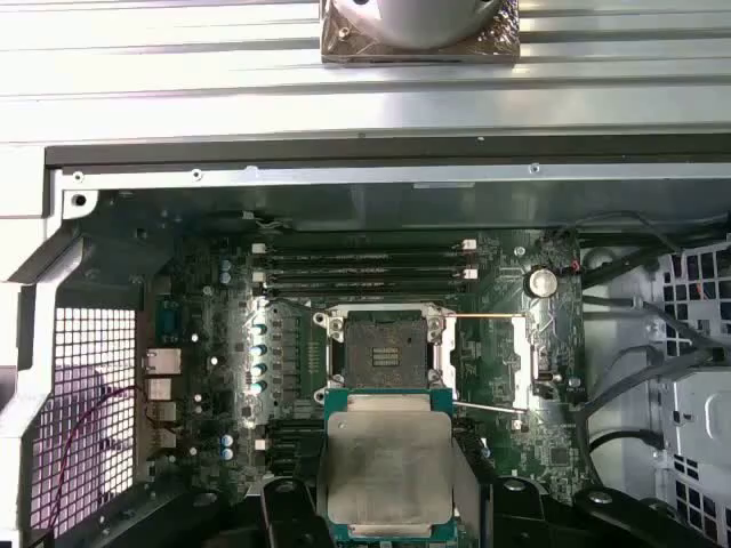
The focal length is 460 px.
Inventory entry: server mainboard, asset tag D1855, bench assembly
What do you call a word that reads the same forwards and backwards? A word that reads the same both ways is called a palindrome.
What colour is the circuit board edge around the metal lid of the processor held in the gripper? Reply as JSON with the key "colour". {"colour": "teal green"}
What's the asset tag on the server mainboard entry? The asset tag is D1855.
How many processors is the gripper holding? The gripper is holding one processor.
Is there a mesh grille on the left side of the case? Yes, there's a mesh grille on the left side of the case.
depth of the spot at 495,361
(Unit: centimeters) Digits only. 32.4
